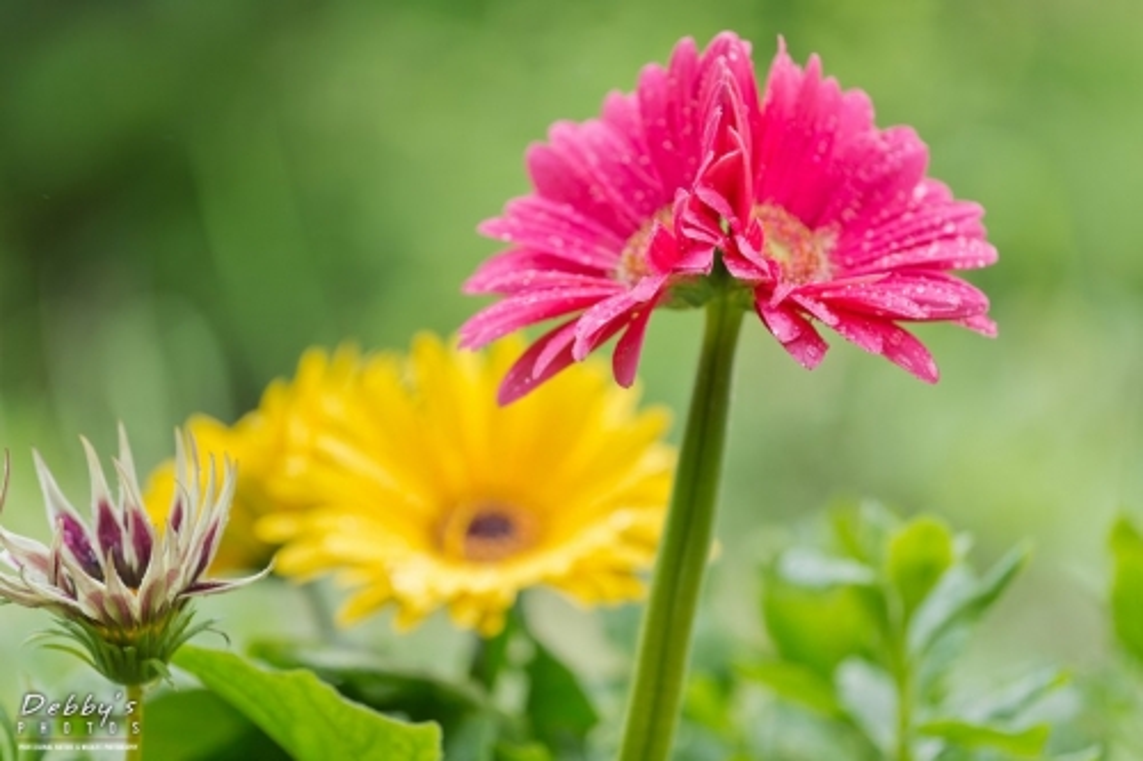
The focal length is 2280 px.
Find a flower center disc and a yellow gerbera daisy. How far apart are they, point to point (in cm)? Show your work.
Flower center disc: at (488, 533), depth ~ 54.6 cm
Yellow gerbera daisy: at (478, 487), depth ~ 55.1 cm
Difference in the image plane ~ 1.1 cm
Depth difference = 55.1 - 54.6 = 0.5 cm
Distance = sqrt(difference in the image plane**2 + depth difference**2) = sqrt(1.1**2 + 0.5**2) = 1.2 cm
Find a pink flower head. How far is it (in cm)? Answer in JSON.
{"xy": [739, 206], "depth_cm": 38.3}
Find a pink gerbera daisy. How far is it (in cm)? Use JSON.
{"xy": [606, 222], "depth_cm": 42.2}
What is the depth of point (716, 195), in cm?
38.0
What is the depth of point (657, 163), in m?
0.41
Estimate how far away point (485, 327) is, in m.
0.40
